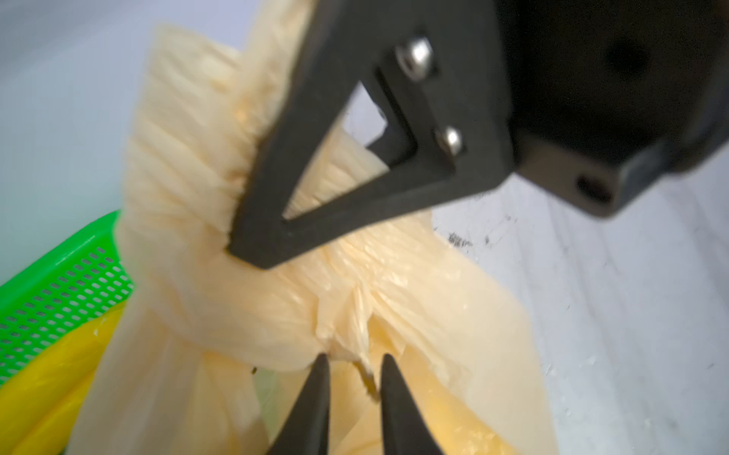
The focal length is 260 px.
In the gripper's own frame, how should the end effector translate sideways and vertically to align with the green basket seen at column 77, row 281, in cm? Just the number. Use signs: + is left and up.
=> 27.4, -7.3
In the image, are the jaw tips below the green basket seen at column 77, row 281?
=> yes
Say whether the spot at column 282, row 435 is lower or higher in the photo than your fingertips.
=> lower
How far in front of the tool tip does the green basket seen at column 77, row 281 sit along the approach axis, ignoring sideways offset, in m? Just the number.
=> 0.143
